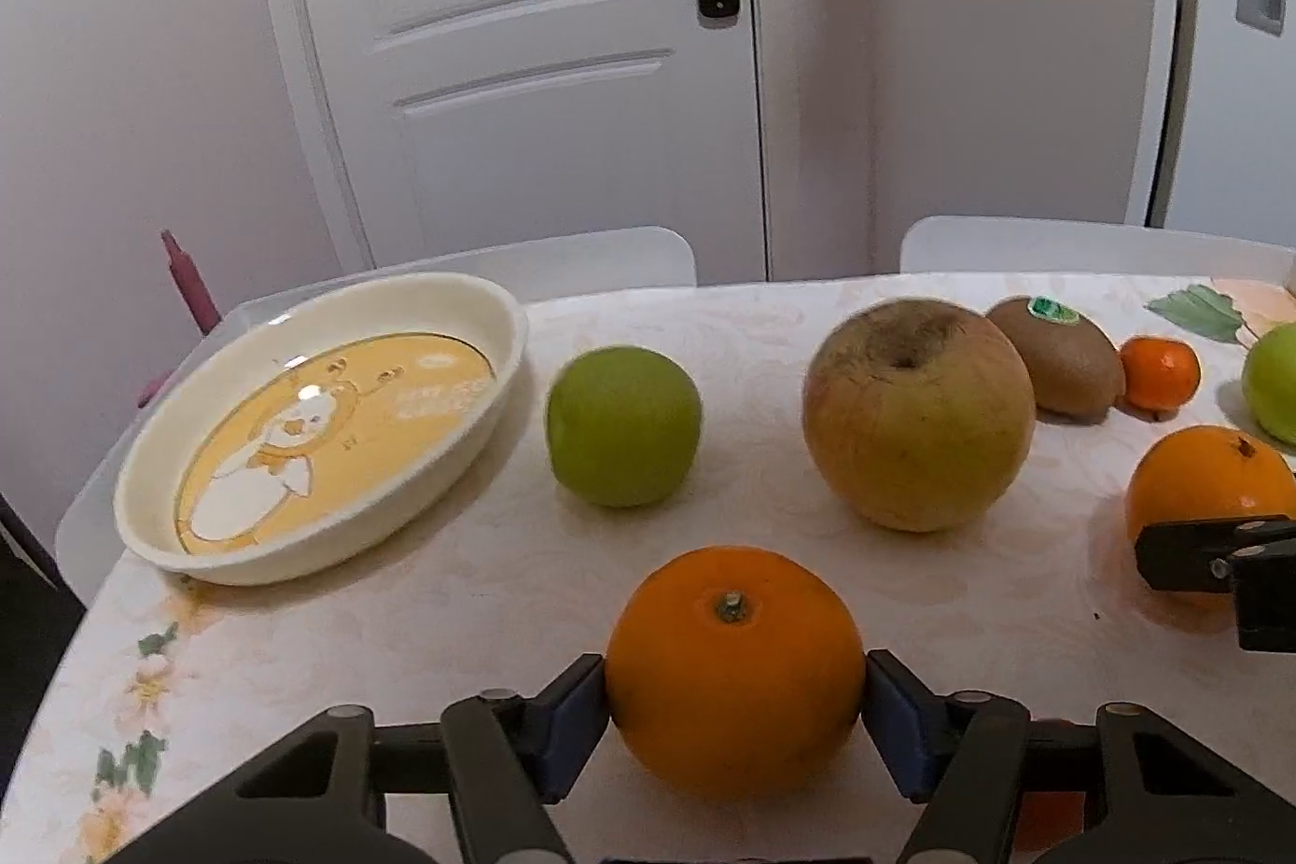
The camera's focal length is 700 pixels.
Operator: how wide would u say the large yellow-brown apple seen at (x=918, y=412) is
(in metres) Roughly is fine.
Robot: I'd put it at 0.07 metres.
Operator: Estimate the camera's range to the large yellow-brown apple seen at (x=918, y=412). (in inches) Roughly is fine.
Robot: Roughly 7 inches.
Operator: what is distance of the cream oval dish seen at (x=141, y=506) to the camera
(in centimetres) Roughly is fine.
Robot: 21 centimetres or so.
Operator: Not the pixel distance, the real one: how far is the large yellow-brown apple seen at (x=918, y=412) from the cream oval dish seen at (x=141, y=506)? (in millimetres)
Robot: Looks like 303 millimetres.
